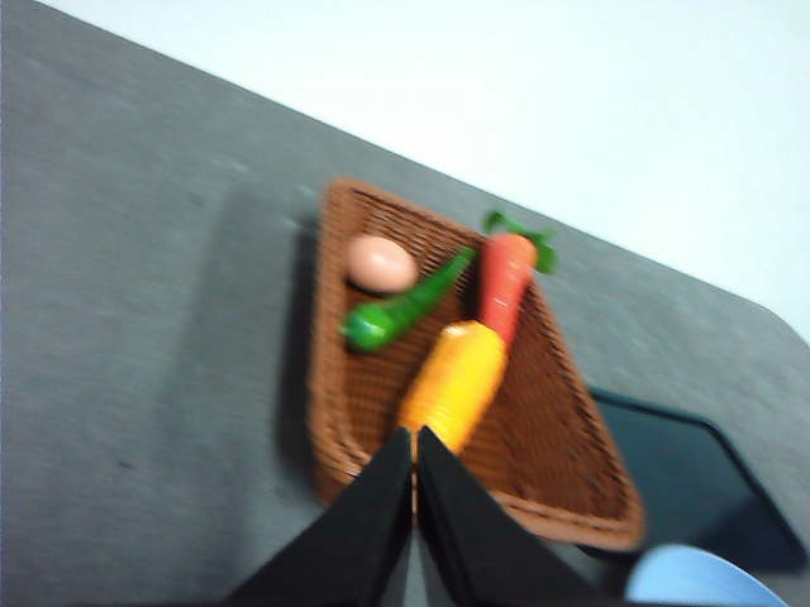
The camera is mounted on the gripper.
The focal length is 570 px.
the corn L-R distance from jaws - 23 mm to the right
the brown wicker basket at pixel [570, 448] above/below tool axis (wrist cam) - 144 mm down
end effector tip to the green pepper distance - 277 mm
